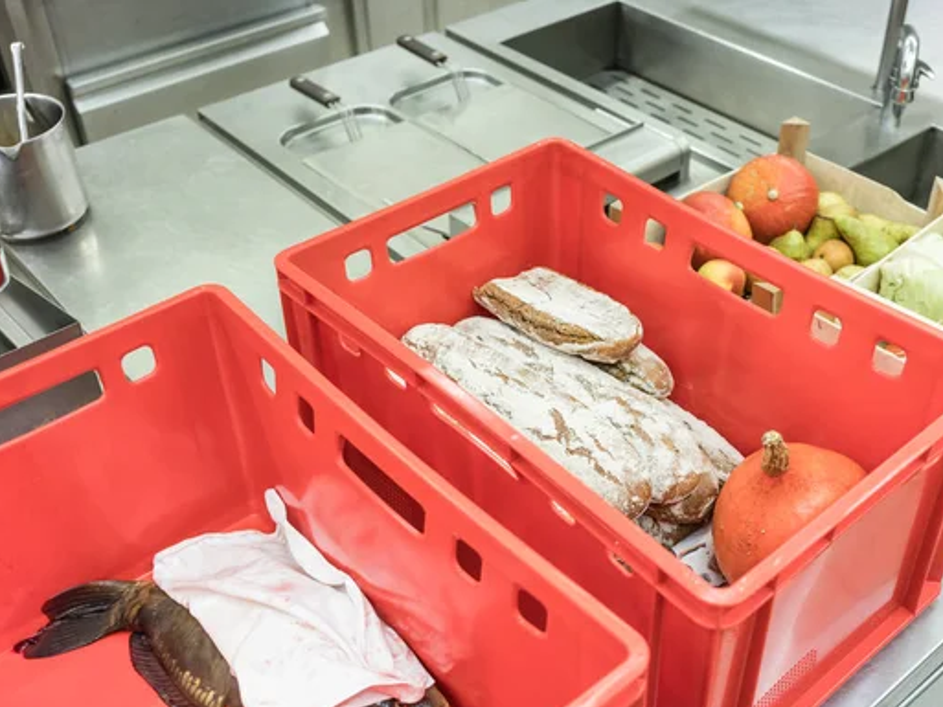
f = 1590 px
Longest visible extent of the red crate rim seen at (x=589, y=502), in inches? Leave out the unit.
21.9
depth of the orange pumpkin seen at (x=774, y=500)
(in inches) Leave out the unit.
58.3
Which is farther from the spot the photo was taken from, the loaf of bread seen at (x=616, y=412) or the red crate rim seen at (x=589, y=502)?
loaf of bread
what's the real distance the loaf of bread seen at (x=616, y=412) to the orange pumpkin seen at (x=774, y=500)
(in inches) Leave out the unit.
8.6
